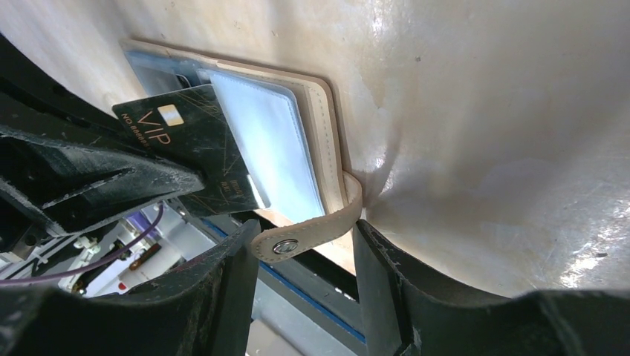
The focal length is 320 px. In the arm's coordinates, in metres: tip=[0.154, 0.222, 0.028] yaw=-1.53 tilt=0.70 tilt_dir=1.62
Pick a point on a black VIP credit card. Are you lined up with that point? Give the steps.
Black VIP credit card: pixel (176, 124)
Spot straight below the gripper: (320, 210)
Offset right in the image ~ -0.078 m
Offset up in the image ~ 0.022 m
Image right, in the arm's axes = (cos(yaw), sin(yaw)) = (cos(-1.53), sin(-1.53)) = (0.041, -0.999)
Image up, in the arm's axes = (-sin(yaw), cos(yaw)) = (0.999, 0.041)
Move = offset right * image right + offset up * image up = -0.078 * (0.041, -0.999) + 0.022 * (0.999, 0.041) = (0.019, 0.079) m
New position = tip + move = (0.154, 0.222) + (0.019, 0.079) = (0.173, 0.301) m
Distance to move = sqrt(0.019**2 + 0.079**2) = 0.081 m
Lined up (within 0.02 m)? 0.081 >= 0.02, so no
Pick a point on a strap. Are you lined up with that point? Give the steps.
Strap: pixel (281, 242)
Spot straight below the gripper: (320, 210)
Offset right in the image ~ 0.008 m, after correcting for the viewing angle (in raw pixels, the point is left of the landing spot)
Offset up in the image ~ 0.024 m, after correcting for the viewing angle (in raw pixels, the point is below the landing spot)
Image right, in the arm's axes = (cos(yaw), sin(yaw)) = (cos(-1.53), sin(-1.53)) = (0.041, -0.999)
Image up, in the arm's axes = (-sin(yaw), cos(yaw)) = (0.999, 0.041)
Move = offset right * image right + offset up * image up = 0.008 * (0.041, -0.999) + 0.024 * (0.999, 0.041) = (0.024, -0.007) m
New position = tip + move = (0.154, 0.222) + (0.024, -0.007) = (0.178, 0.215) m
Distance to move = sqrt(0.024**2 + (-0.007)**2) = 0.025 m
Lined up (within 0.02 m)? 0.025 >= 0.02, so no
